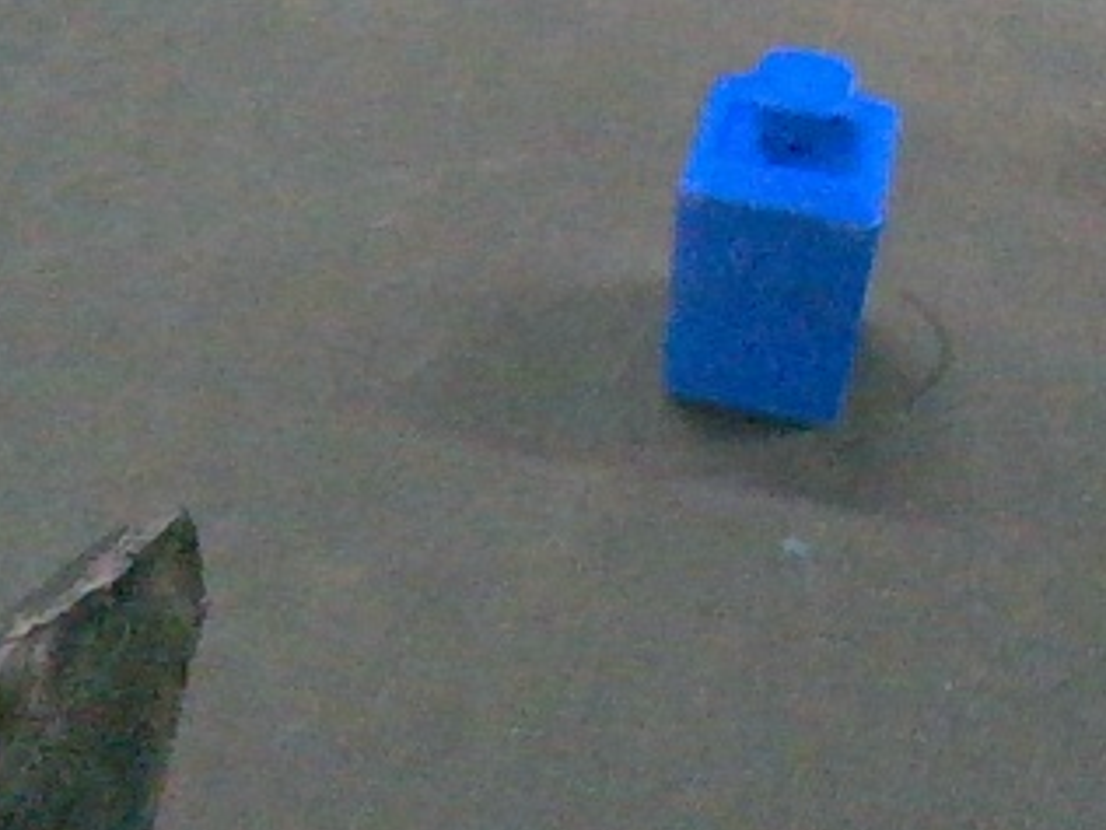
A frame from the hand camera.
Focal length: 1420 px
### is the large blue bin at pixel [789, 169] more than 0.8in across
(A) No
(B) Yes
(B)

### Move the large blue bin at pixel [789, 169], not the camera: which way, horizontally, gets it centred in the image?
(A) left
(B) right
(A)

